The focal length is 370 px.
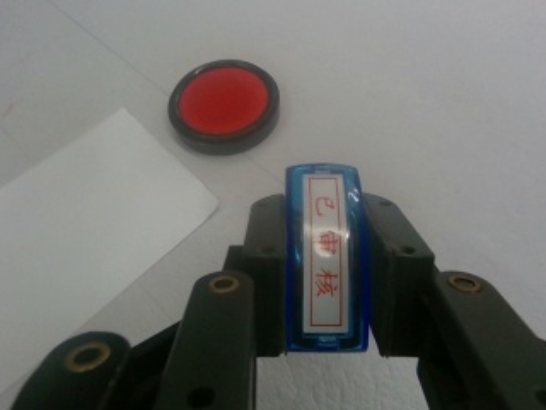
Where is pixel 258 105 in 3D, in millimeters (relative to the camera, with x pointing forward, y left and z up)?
(226, 9, 61)

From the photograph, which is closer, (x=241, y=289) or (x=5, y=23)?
(x=241, y=289)

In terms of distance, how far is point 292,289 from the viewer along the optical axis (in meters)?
0.088

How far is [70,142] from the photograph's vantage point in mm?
241

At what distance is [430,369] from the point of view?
0.071 m

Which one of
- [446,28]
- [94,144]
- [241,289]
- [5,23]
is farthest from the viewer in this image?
[5,23]

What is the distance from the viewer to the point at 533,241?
183 mm

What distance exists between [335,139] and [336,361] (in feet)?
0.410

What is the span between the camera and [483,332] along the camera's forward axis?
5.6 centimetres

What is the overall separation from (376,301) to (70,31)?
0.320 metres

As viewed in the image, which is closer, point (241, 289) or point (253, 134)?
point (241, 289)

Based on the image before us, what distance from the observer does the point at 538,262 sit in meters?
0.179

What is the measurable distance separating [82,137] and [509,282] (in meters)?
0.260

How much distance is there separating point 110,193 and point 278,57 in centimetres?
14.6

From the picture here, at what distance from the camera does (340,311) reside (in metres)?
0.087

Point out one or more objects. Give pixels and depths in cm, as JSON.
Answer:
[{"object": "paper", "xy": [55, 257], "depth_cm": 20.5}, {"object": "white label bearing red characters", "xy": [328, 267], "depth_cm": 8.8}]

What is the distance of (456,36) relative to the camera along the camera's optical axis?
0.256 meters

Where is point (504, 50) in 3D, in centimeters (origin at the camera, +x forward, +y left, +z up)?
(24.7, -15.9, 10.6)
